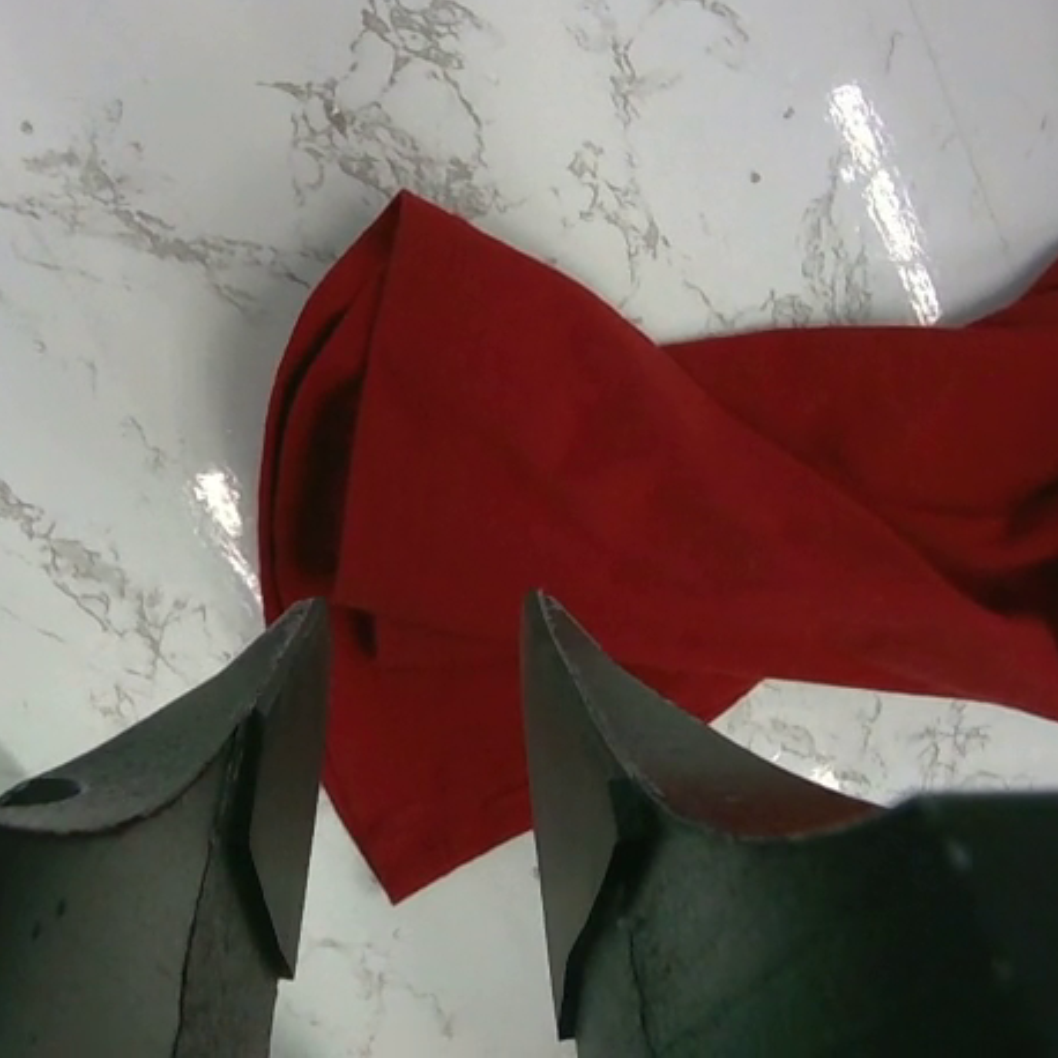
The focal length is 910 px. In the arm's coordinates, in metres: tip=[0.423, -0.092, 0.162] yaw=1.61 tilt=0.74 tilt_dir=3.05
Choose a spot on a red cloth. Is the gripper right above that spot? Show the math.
Red cloth: at (1010, 520)
Going straight down, the gripper lands at: (378, 513)
Offset right in the picture ≈ 0.217 m
Offset up in the picture ≈ -0.011 m
Picture right, in the arm's axes = (cos(yaw), sin(yaw)) = (cos(1.61), sin(1.61)) = (-0.039, 0.999)
Picture up, in the arm's axes = (-sin(yaw), cos(yaw)) = (-0.999, -0.039)
Move = offset right × picture right + offset up × picture up = 0.217 × (-0.039, 0.999) + (-0.011) × (-0.999, -0.039) = (0.003, 0.217) m
New position = tip + move = (0.423, -0.092) + (0.003, 0.217) = (0.426, 0.125) m
Length of the move = √(0.003² + 0.217²) = 0.217 m
Lined up (within 0.02 m)? 0.217 ≥ 0.02, so no
